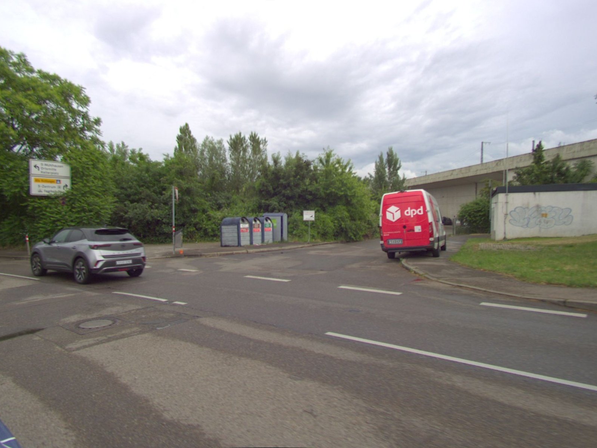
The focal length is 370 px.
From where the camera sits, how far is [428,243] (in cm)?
1382

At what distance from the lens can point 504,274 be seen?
9.79m

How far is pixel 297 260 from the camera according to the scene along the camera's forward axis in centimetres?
1540

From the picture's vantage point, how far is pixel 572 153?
4714 cm

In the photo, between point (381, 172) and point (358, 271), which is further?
point (381, 172)

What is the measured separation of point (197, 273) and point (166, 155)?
28.3 m

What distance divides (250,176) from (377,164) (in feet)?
64.1

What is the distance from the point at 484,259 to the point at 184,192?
20.9 meters

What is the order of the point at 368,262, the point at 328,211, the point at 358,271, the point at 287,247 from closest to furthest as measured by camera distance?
the point at 358,271, the point at 368,262, the point at 287,247, the point at 328,211

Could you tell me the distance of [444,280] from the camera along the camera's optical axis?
9733 mm

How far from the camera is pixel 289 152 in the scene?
3391 centimetres

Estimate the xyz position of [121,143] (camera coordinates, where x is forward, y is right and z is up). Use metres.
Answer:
(37.86, -18.55, 8.24)

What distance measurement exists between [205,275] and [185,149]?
38.8 m

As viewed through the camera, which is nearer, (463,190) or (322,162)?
(322,162)

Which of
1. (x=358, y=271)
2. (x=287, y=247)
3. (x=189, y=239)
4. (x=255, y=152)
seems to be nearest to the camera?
(x=358, y=271)

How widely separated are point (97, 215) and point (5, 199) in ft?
20.2

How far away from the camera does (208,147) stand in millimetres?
35511

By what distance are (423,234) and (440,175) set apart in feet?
225

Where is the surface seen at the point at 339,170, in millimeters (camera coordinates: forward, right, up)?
(32968, 3539, 4596)

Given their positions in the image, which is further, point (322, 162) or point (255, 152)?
point (255, 152)

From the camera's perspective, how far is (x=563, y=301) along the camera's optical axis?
6931 millimetres

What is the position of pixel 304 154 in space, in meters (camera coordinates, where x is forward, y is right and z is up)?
(31.24, 0.45, 5.62)

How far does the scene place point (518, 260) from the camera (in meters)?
11.9
